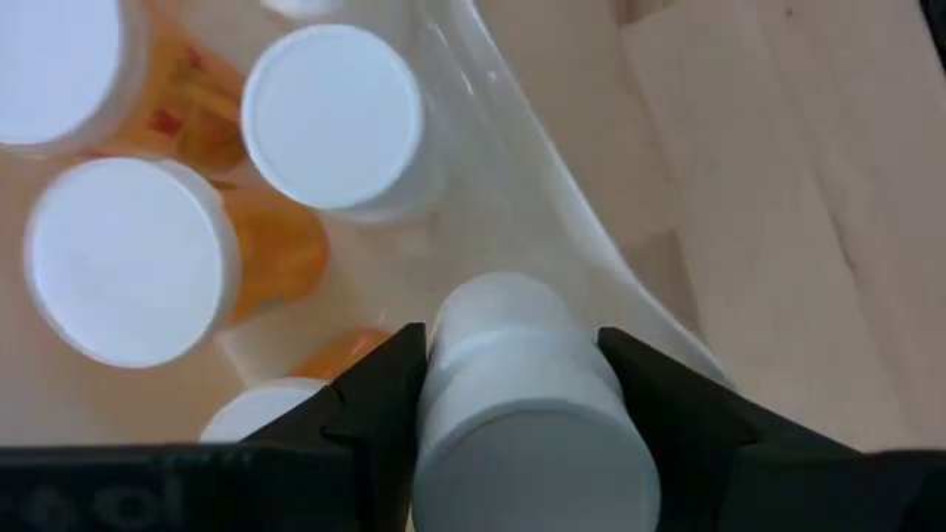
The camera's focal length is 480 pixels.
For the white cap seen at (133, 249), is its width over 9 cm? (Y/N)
N
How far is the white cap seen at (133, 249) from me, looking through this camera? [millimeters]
Estimated at 106 mm.
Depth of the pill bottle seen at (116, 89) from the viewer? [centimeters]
About 10.2 cm from the camera.
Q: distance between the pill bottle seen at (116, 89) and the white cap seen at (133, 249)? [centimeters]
It comes to 3.5 cm.
